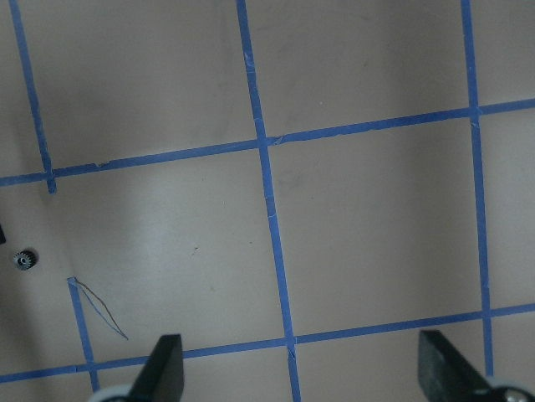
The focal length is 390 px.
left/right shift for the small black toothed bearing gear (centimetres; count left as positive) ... 30
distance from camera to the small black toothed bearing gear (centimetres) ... 45
